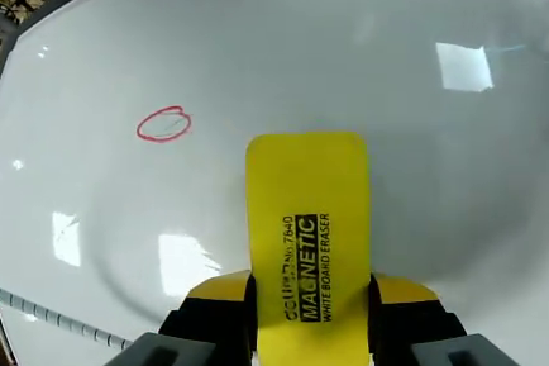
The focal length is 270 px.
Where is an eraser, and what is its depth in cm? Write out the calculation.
Position in the image: (306, 207)
Endpoints: (249, 255), (370, 255)
Size in the image = 370 − 249 = 121 px
Actual size ≈ 4.4 cm
Distance = focal length × actual size / size in the image = 270 × 4.4 / 121 = 9.8 cm
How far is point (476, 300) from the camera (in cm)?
11.6
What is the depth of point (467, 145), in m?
0.129
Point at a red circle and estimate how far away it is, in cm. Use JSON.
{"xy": [163, 122], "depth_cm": 13.7}
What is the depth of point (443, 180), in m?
0.127
